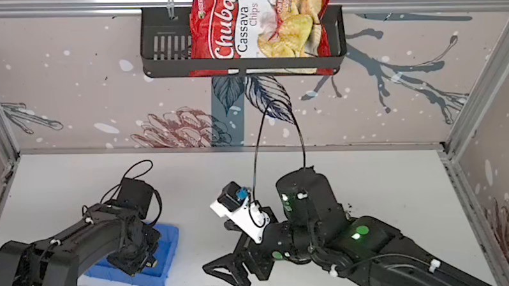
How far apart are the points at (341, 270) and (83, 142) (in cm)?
88.5
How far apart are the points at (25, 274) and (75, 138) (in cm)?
74.2
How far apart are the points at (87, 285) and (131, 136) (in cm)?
43.8
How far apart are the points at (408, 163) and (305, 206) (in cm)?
73.3
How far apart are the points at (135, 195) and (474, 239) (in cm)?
78.0
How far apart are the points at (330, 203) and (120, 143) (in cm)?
78.0
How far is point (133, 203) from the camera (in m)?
0.812
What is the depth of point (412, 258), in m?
0.530
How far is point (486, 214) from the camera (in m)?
1.141
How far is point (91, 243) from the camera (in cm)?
62.3
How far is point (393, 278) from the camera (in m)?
0.534
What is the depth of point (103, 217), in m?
0.711
